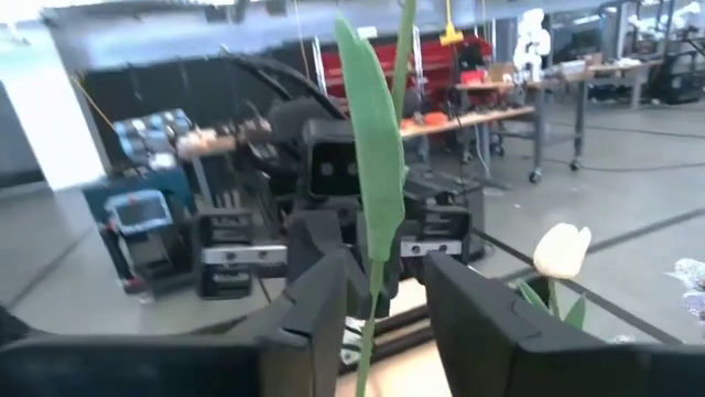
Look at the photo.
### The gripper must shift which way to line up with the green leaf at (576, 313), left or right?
right

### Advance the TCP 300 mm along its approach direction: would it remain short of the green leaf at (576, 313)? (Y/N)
N

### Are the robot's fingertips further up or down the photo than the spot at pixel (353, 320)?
up

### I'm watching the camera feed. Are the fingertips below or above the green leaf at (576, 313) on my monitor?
above

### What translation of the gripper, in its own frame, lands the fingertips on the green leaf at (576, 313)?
right: 167 mm, down: 128 mm, forward: 138 mm

